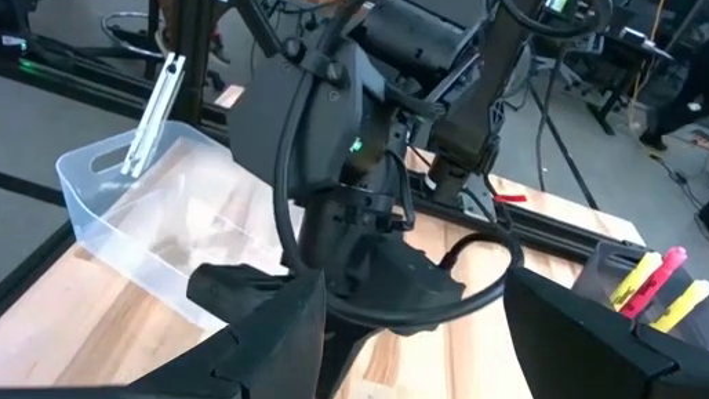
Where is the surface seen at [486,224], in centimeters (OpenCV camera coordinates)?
(18.6, 3.5, 62.4)

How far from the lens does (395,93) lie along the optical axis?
0.249 m

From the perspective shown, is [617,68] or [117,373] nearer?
[117,373]

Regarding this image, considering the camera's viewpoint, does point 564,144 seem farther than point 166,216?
Yes

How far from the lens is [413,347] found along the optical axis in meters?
0.437

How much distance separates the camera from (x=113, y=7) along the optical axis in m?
2.880

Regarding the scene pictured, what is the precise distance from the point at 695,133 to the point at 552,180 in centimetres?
299.3

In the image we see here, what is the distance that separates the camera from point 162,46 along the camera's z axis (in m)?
2.290

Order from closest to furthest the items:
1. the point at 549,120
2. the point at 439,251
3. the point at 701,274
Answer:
1. the point at 439,251
2. the point at 701,274
3. the point at 549,120

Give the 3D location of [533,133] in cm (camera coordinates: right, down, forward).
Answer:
(143.1, -52.9, 352.8)

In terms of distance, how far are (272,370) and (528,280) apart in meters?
0.056

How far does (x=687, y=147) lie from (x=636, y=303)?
5.039m

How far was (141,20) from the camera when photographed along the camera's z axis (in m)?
2.847

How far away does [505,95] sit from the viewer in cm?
57.2

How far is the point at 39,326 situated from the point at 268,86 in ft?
0.935

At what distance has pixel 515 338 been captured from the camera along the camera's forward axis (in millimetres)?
98

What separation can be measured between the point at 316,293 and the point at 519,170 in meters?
3.030

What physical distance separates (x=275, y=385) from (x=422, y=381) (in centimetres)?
37.4

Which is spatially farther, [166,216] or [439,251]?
[439,251]

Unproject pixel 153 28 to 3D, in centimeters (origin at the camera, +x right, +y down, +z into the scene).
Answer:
(-99.8, -85.3, 232.6)

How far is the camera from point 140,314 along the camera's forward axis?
1.257 feet

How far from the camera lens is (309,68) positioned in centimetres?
20.5

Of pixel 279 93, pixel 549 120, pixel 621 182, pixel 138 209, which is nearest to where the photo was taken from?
pixel 279 93
